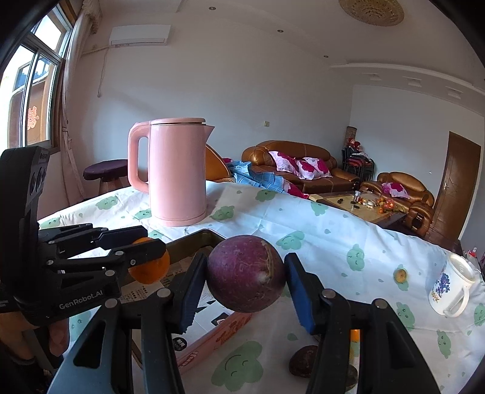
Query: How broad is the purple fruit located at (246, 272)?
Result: 5cm
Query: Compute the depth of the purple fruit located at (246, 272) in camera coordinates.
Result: 9cm
